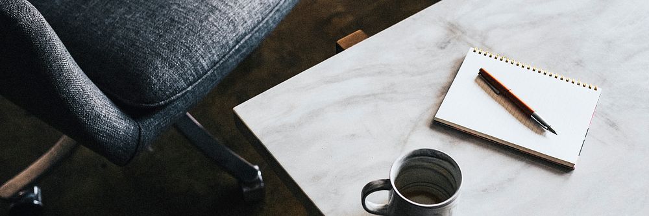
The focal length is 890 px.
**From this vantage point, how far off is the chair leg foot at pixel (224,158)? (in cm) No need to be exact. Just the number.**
142

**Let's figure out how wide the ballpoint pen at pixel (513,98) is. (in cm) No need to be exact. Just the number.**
1

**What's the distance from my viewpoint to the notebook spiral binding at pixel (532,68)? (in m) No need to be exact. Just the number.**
1.08

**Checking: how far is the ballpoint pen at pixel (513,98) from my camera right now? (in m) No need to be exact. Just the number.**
1.04

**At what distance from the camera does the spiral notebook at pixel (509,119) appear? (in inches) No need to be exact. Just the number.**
41

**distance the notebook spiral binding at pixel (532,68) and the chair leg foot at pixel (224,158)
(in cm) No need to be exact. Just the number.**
55

